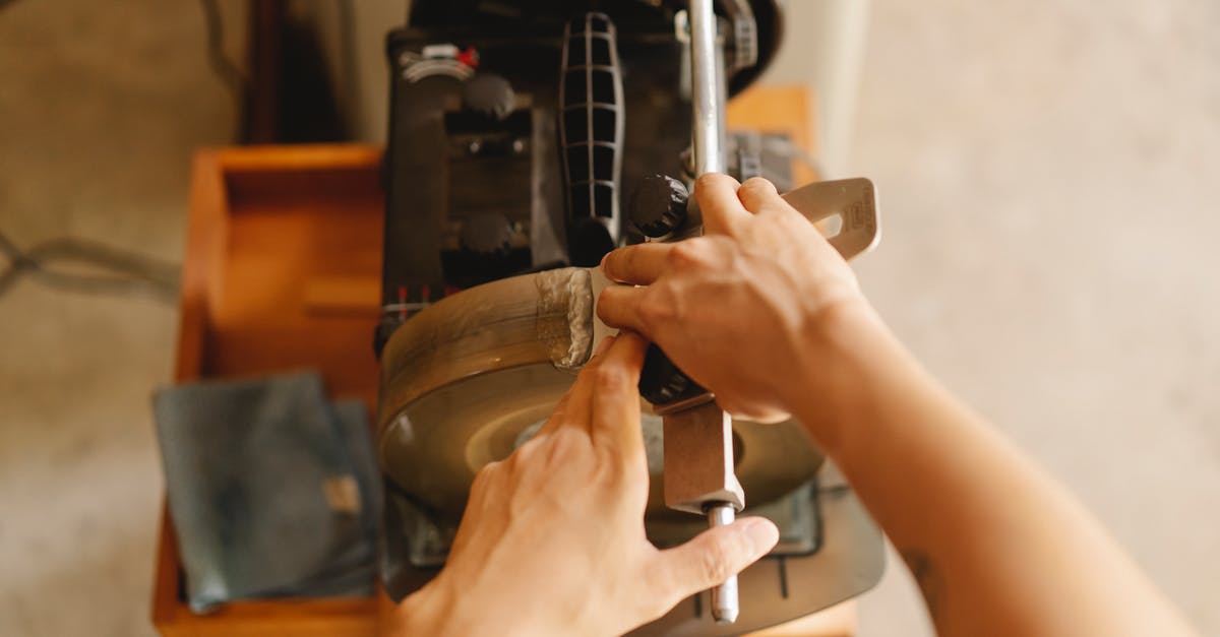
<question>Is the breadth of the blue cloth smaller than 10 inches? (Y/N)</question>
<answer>Y.</answer>
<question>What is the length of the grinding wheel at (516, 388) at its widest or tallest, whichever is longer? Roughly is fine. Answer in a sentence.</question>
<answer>The span of the grinding wheel at (516, 388) along its longest direction is 9 inches.</answer>
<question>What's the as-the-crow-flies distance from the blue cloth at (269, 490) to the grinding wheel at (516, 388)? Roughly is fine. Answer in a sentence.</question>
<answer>The segment joining the blue cloth at (269, 490) and the grinding wheel at (516, 388) has a length of 17 inches.</answer>
